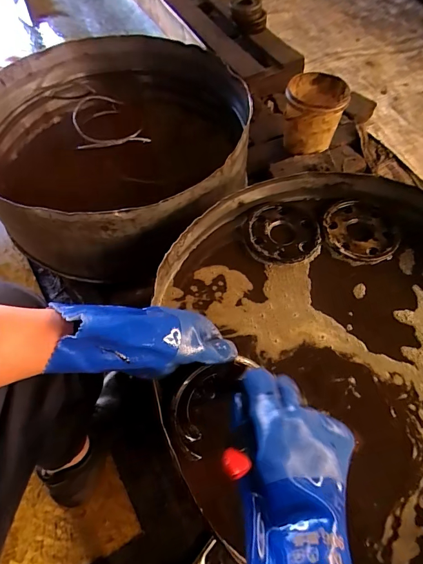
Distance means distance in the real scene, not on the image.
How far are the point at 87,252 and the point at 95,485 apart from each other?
42.1 centimetres

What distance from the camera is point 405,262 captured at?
0.56m

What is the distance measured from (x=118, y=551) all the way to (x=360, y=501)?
43.4 centimetres

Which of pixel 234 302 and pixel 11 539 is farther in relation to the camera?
pixel 11 539

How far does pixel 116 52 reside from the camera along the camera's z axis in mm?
820

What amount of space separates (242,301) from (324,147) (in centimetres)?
62.0

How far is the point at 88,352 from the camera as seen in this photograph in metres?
0.34

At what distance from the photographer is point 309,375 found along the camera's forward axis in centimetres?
48.5

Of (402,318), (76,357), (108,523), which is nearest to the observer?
(76,357)

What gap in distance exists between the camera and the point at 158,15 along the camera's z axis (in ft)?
3.76

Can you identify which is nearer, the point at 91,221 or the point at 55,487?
the point at 91,221

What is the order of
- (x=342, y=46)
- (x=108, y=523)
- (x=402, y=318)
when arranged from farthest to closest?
(x=342, y=46)
(x=108, y=523)
(x=402, y=318)

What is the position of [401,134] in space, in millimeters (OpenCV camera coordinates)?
(548, -425, 1065)

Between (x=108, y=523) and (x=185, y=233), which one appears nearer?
(x=185, y=233)

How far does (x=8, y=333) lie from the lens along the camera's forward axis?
12.68 inches

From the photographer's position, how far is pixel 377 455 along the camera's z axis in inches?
17.10

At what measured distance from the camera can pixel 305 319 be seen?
522mm

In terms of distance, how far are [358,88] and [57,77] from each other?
878 mm

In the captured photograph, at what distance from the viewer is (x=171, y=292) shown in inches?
21.78

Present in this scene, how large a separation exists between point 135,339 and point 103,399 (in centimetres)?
41.7

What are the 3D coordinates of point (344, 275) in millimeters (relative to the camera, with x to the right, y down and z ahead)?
(199, -9, 556)

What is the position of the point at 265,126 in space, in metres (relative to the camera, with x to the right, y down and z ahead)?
(0.164, -0.466, 1.110)

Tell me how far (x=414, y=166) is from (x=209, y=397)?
0.90m
